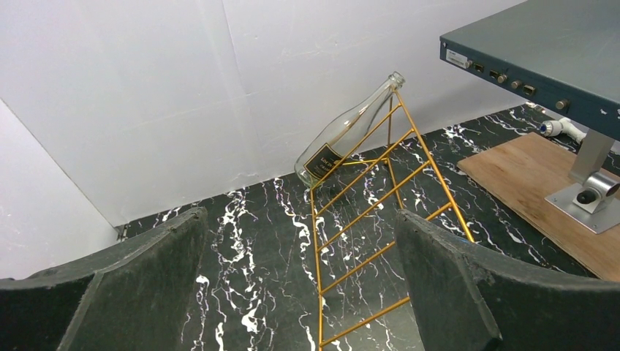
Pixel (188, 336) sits 20.8 inches from the camera.
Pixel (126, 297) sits 3.3 inches from the camera.
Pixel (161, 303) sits 4.1 inches from the camera.
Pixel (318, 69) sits 26.5 inches from the camera.
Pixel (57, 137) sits 24.2 inches from the camera.
